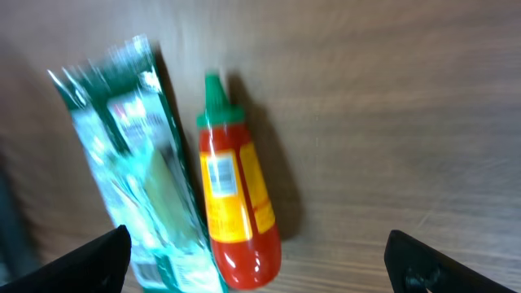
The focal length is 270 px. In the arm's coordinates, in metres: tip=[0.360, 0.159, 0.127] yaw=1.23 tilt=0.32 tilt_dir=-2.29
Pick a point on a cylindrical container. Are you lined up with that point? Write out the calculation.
Cylindrical container: at (245, 238)
Where the gripper would land: (308, 137)
Error right in the picture ≈ -0.039 m
Error up in the picture ≈ -0.073 m
Picture right, in the arm's axes = (cos(yaw), sin(yaw)) = (cos(1.23), sin(1.23)) = (0.334, 0.942)
Picture up, in the arm's axes = (-sin(yaw), cos(yaw)) = (-0.942, 0.334)
Move = error right · picture right + error up · picture up = -0.039 · (0.334, 0.942) + (-0.073) · (-0.942, 0.334) = (0.056, -0.061) m
Goal = tip + move = (0.360, 0.159) + (0.056, -0.061) = (0.416, 0.098) m
Length of the move = √(0.056² + (-0.061)²) = 0.083 m
Lined up (within 0.02 m)? 0.083 ≥ 0.02, so no
